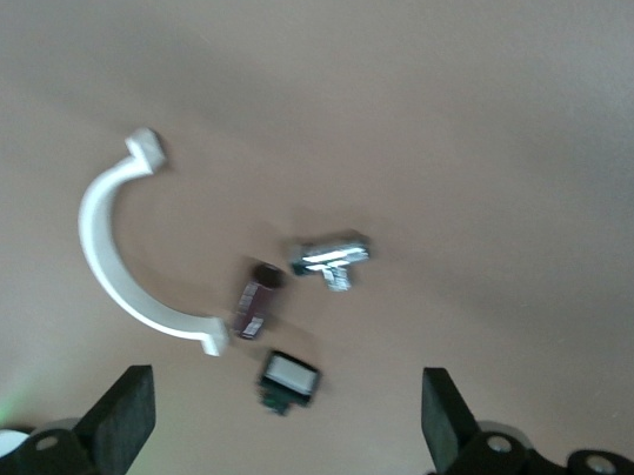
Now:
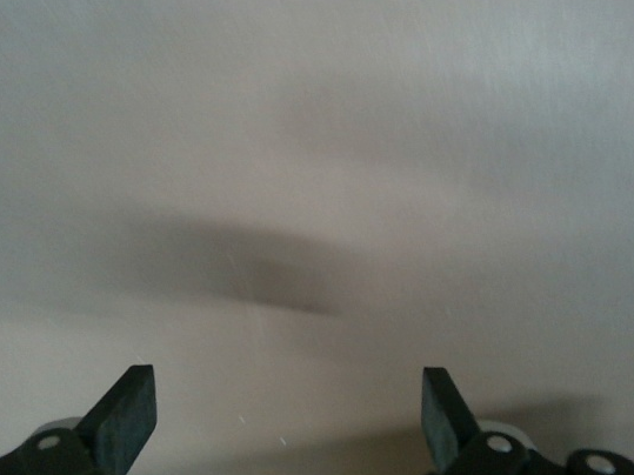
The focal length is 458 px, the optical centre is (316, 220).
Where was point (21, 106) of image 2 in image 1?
[594, 193]
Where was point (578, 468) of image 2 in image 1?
on the gripper
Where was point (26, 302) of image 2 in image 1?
[517, 289]
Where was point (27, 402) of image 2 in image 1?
[474, 340]
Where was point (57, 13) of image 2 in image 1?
out of view
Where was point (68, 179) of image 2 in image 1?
[592, 235]
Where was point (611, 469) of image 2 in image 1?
on the gripper
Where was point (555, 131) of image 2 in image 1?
out of view
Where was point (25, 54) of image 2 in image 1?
[616, 170]
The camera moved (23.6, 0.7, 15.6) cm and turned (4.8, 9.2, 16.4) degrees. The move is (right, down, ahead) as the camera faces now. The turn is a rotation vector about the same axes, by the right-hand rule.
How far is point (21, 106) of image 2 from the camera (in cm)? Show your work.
Same point in image 1: (594, 193)
Lens distortion: small
With the camera's turn undone = (594, 193) rotated by (-4.8, -9.2, -16.4) degrees = (489, 171)
Parallax in x = 489 - 21 = 468 px
Pixels from centre = 489 - 316 = 173 px
Depth = (focal length * move right - pixels from centre * move ahead) / parallax = (458 * 23.6 - 173 * 15.6) / 468 = (10808.8 - 2698.8) / 468 = 8110 / 468 = 17.3 cm
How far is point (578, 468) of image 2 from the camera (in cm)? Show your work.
Same point in image 1: it moves with the camera, so can't triangulate
Depth: about 9.4 cm
